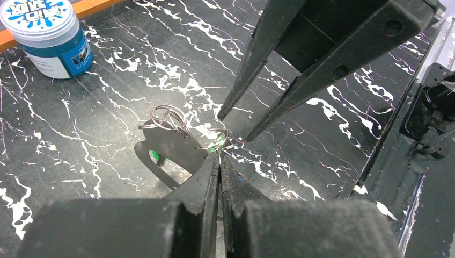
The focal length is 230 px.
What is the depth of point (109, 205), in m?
0.03
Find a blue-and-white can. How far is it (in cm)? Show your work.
Pixel: (40, 21)
Endpoints: (25, 51), (75, 13)
Size in pixels = sqrt((75 - 25)**2 + (51 - 13)**2) = 63 px
Physical size ~ 6.5 cm
Depth = focal length * physical size / size in pixels = 230 * 6.5 / 63 = 23.7 cm
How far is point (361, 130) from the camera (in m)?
0.33
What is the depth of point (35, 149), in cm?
23.8
